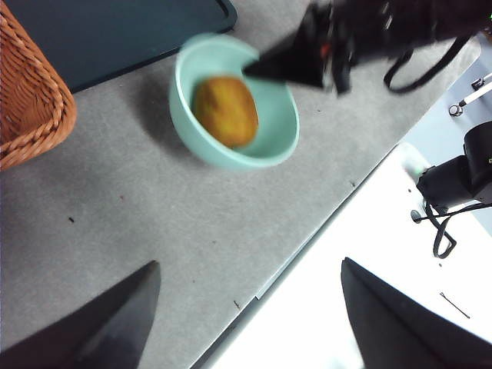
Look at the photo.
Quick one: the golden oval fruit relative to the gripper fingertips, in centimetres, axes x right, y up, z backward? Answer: (-2.6, 9.8, -20.0)
